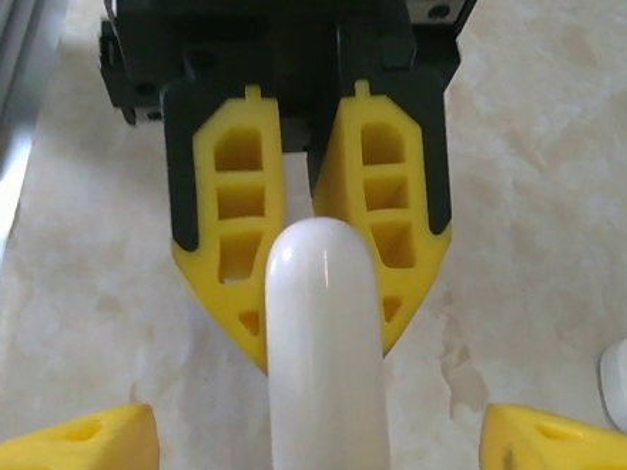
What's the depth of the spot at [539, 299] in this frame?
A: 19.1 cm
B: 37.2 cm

B

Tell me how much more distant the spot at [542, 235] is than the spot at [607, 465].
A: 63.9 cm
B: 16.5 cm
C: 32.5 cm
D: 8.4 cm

C

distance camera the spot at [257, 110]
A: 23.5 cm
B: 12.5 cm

B

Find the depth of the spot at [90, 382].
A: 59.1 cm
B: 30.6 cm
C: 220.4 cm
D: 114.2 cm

B

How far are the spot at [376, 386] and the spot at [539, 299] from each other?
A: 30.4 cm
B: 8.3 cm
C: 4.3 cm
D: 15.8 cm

A

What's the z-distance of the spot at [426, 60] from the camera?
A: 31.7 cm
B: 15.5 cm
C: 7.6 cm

B

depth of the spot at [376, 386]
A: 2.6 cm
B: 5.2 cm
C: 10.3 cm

C

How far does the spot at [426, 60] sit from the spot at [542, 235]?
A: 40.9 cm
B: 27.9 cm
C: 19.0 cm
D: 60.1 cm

B

